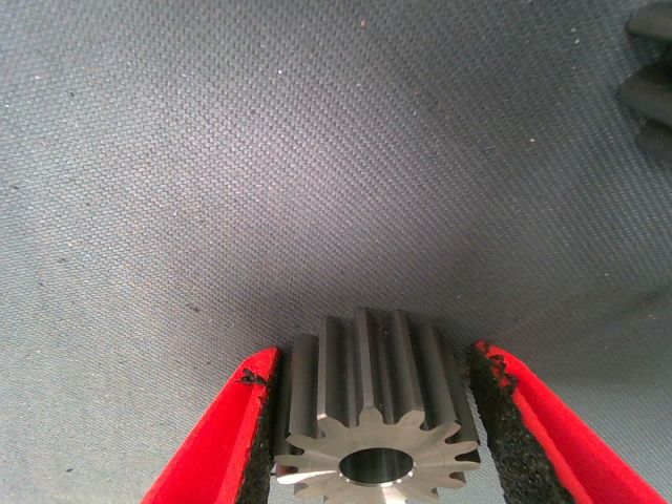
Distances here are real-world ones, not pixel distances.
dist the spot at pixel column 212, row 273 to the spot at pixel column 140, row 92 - 3.6 cm.
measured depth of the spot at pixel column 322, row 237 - 7.8 cm.
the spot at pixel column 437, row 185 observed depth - 7.3 cm.
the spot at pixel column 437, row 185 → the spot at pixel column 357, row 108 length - 2.0 cm.
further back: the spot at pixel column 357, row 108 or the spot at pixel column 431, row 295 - The spot at pixel column 431, row 295.
